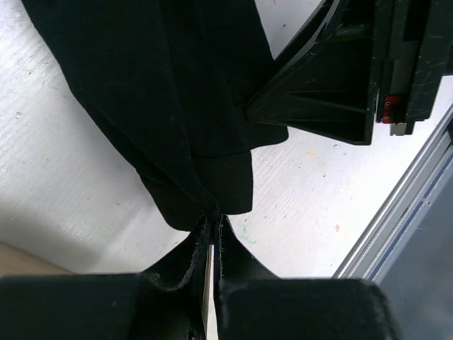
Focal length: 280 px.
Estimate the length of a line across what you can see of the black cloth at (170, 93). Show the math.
Actual span ≈ 11.9 cm
Endpoints: (93, 119), (272, 60)
Span in pixels = √((272 - 93)² + (119 - 60)²) = 188 px
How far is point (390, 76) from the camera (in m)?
0.129
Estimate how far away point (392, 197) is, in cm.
34.6
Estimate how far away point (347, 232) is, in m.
0.316
